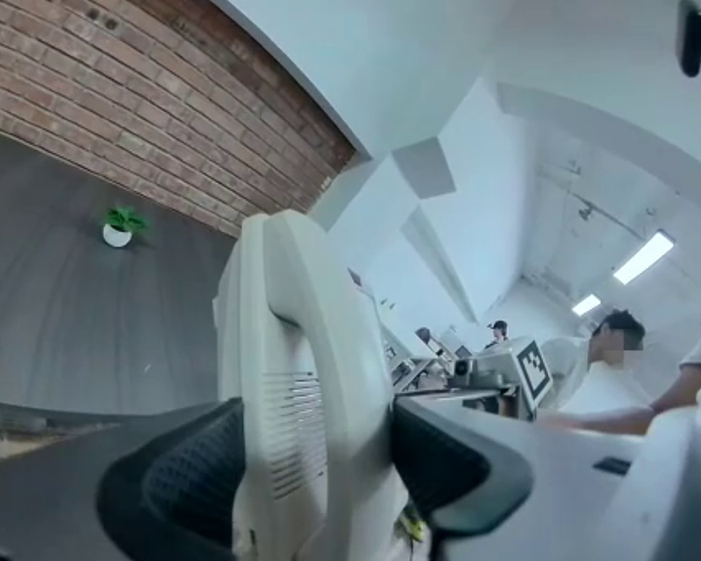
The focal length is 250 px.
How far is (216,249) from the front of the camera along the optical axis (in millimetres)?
775

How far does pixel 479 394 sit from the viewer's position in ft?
0.764

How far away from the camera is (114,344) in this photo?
25.9 centimetres

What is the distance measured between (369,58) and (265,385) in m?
1.058

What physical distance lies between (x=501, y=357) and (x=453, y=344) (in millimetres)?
3576

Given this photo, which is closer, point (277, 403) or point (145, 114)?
point (277, 403)

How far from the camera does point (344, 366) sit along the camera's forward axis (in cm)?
8.3

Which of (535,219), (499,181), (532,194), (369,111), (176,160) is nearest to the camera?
(176,160)

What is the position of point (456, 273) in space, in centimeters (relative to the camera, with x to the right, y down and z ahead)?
(102.5, -6.1, 234.2)

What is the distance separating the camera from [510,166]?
5.844 feet

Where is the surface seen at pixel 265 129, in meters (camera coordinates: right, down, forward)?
(-0.300, -0.564, 0.793)

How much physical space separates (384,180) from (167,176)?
0.864 m

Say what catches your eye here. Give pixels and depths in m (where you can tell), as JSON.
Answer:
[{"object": "handset", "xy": [351, 385], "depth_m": 0.081}, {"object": "brick wall", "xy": [83, 71]}]

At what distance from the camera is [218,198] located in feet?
2.745

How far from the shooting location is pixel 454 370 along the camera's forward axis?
292mm

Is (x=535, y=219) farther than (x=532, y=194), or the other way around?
(x=535, y=219)

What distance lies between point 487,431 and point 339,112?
3.269 ft

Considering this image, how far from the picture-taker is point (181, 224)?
0.721 meters
